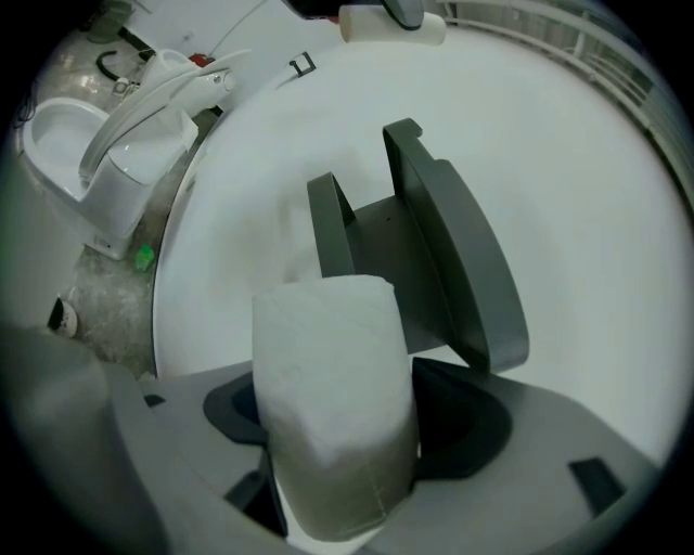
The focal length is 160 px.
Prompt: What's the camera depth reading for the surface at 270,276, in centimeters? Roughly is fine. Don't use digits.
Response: Twenty-two centimetres.

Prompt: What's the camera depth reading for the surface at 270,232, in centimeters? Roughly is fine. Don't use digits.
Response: Twenty-four centimetres.

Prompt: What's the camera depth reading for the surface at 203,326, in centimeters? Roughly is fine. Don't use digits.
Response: Twenty-four centimetres.

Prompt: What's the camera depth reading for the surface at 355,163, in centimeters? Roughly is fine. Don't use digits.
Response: Twenty-two centimetres.

